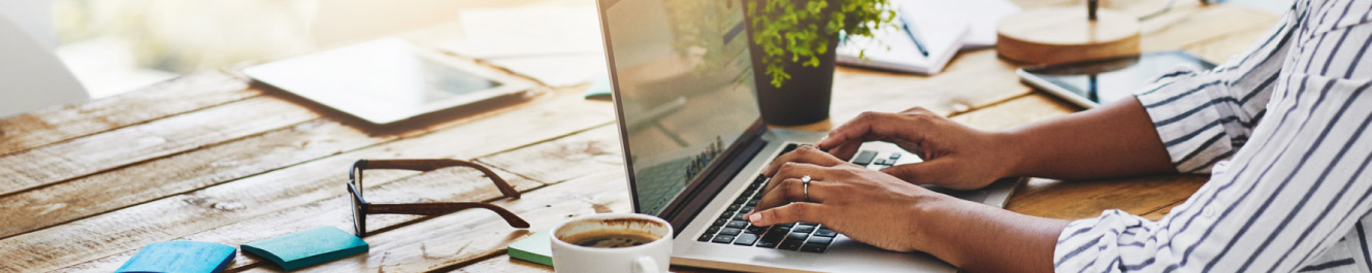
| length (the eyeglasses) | 0.128 m |
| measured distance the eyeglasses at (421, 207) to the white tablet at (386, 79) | 0.467 m |
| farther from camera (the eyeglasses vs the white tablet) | the white tablet |
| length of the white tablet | 0.299 m |
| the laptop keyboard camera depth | 1.114 m |
